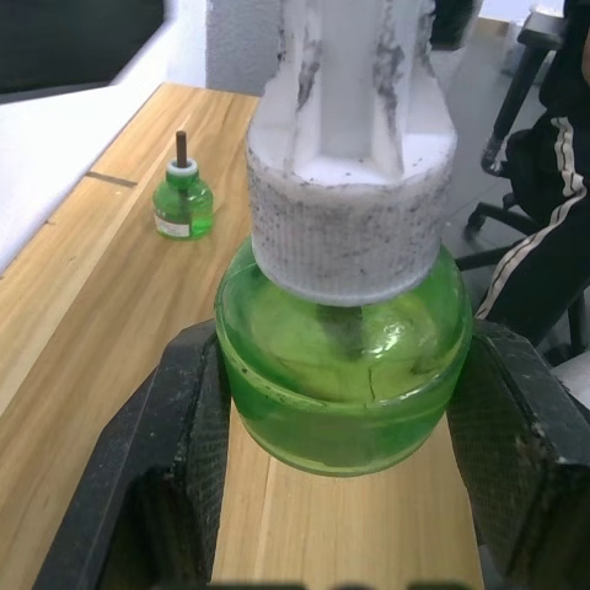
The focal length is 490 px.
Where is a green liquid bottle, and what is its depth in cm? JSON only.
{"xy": [342, 390], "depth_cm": 6.6}
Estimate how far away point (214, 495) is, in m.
0.07
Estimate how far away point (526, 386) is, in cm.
6.5
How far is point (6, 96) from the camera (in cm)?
6.3
